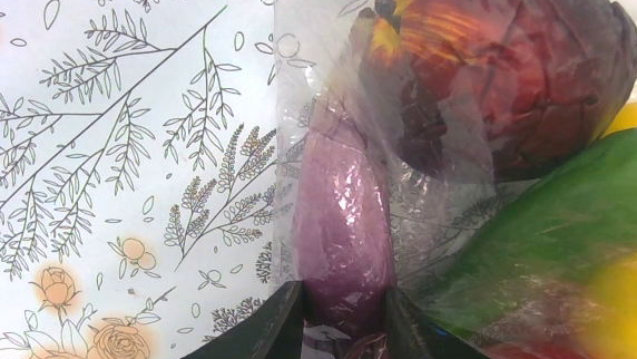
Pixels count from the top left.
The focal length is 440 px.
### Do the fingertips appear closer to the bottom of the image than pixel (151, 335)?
No

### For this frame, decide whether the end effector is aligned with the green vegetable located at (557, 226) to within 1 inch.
No

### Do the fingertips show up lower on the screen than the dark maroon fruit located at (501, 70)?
Yes

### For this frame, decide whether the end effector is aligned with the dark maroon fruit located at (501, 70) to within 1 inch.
No

